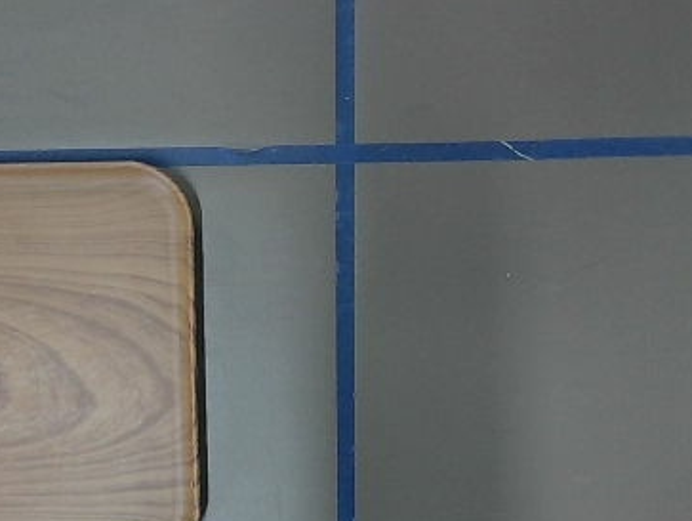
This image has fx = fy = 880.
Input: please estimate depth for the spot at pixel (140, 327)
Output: 474 millimeters
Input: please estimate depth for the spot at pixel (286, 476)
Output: 489 millimeters
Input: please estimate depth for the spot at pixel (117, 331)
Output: 473 millimeters
